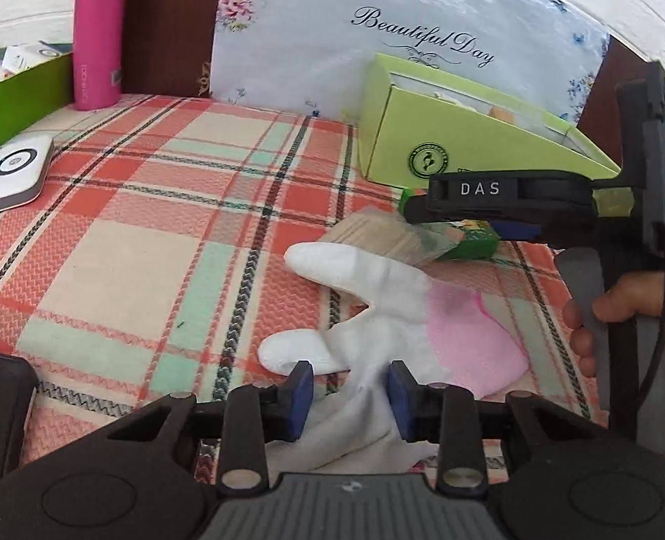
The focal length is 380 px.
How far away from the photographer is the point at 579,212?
0.438 feet

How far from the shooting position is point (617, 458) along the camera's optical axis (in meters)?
0.052

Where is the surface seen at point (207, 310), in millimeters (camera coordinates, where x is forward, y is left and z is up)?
(185, 64, -21)

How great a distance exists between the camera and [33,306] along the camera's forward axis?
154mm

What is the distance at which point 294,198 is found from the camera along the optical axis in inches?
10.82

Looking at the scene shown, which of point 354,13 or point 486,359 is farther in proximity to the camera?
point 354,13

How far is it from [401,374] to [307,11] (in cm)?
40.0

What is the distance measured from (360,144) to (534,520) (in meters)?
0.350

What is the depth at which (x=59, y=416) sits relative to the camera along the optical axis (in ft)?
0.395

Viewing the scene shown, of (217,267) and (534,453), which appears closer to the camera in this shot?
(534,453)

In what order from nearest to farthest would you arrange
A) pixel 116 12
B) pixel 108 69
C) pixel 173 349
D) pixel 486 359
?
pixel 173 349 < pixel 486 359 < pixel 116 12 < pixel 108 69

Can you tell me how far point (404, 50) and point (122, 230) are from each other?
35.6cm

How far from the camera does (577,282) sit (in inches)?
6.01

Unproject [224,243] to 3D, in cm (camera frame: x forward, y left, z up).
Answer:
(22.4, 6.7, 1.7)

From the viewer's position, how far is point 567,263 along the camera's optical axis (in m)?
0.159

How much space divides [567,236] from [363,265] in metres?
0.109

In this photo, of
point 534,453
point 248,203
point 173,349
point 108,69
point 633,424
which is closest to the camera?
point 534,453

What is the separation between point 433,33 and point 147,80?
1.175ft

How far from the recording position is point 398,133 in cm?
28.4

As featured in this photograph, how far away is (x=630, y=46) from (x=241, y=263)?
0.587 metres

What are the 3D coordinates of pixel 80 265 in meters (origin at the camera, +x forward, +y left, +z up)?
(0.183, 0.147, 0.003)

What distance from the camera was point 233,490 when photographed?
0.057m
